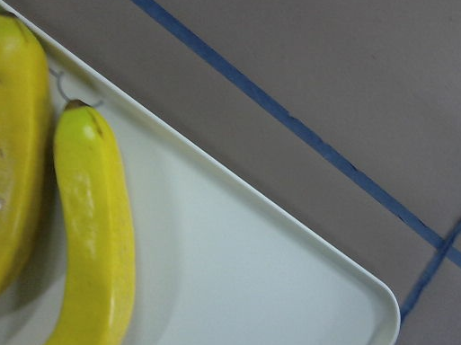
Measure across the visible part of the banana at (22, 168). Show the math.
Real span ~ 13.6 cm
Endpoints: (22, 22), (22, 268)
Span in pixels = 268 - 22 = 246 px
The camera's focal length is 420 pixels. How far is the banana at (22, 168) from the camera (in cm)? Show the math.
Distance = focal length * real span / span in pixels = 420 * 13.6 / 246 = 23.2 cm
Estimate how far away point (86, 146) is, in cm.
23.1
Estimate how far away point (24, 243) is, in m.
0.229
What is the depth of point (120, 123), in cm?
26.8
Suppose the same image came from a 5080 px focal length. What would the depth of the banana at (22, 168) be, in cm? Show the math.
Distance = focal length * real span / span in pixels = 5080 * 13.6 / 246 = 280.8 cm
